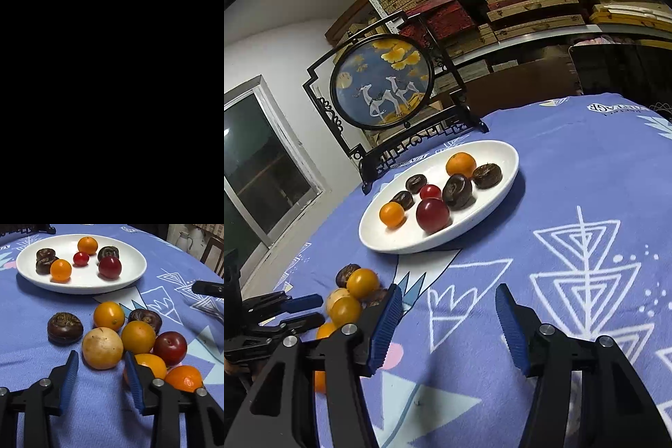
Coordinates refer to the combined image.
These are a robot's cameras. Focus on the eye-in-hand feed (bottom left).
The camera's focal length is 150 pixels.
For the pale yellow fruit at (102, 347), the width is 3.9 cm.
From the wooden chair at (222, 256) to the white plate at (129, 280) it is 82.3 cm.
